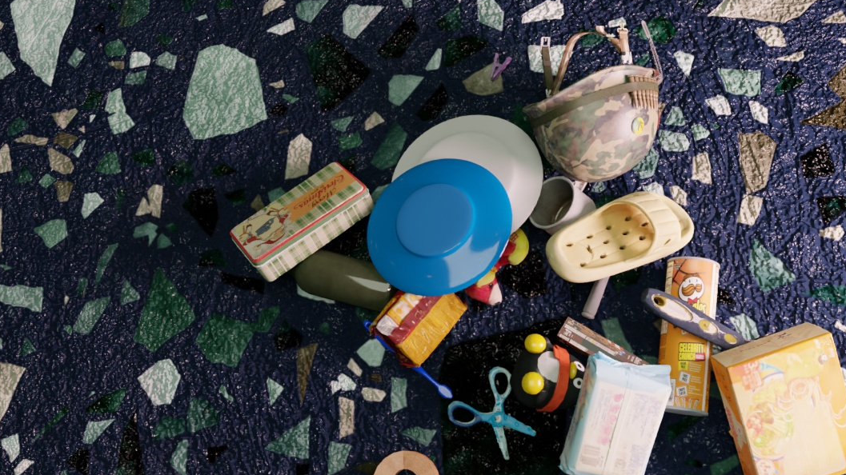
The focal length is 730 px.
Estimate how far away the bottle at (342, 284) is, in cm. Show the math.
Edges: (292, 269), (392, 296)
Real size across the line of sight ≈ 15.7 cm
Size in the image = √((392 - 292)² + (296 - 269)²) = 104 px
Depth = focal length × real size / size in the image = 730 × 15.7 / 104 = 110.2 cm
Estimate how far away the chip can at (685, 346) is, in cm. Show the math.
Edges: (694, 256), (681, 414)
Real size across the line of sight ≈ 22.6 cm
Size in the image = √((694 - 681)² + (414 - 256)²) = 159 px
Depth = focal length × real size / size in the image = 730 × 22.6 / 159 = 103.8 cm
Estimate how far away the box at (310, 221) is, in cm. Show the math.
Edges: (246, 258), (360, 181)
Real size across the line of sight ≈ 21.1 cm
Size in the image = √((360 - 246)² + (258 - 181)²) = 138 px
Depth = focal length × real size / size in the image = 730 × 21.1 / 138 = 111.6 cm
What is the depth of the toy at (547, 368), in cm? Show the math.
Edges: (559, 345), (535, 409)
Real size across the line of sight ≈ 9.8 cm
Size in the image = √((559 - 535)² + (409 - 345)²) = 68 px
Depth = focal length × real size / size in the image = 730 × 9.8 / 68 = 105.2 cm
